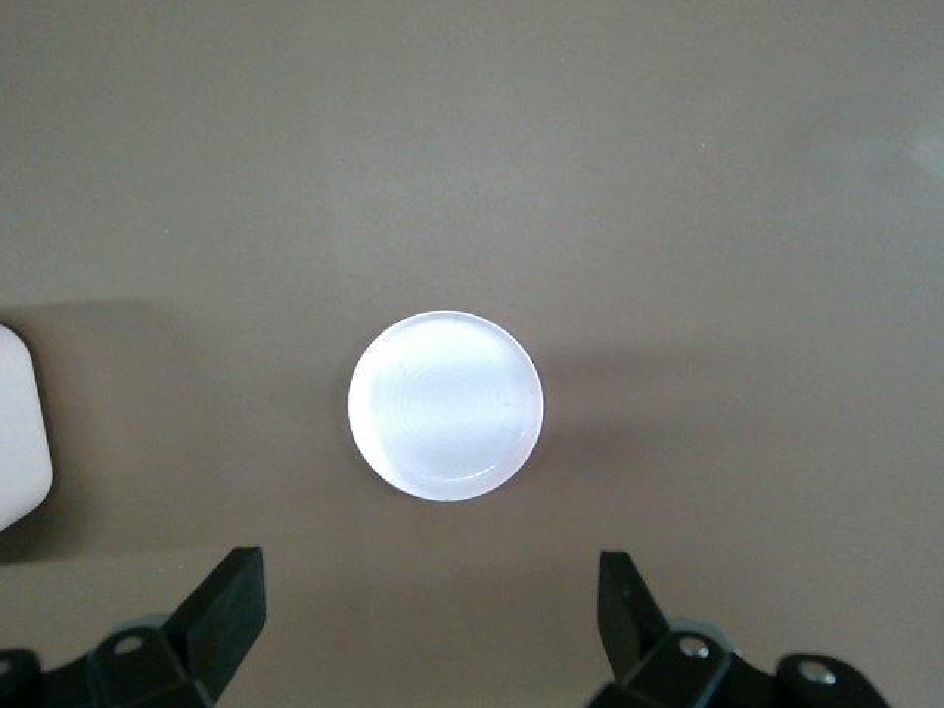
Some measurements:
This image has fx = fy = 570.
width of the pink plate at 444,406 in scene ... 18.6 cm
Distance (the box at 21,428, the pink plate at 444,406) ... 38.8 cm
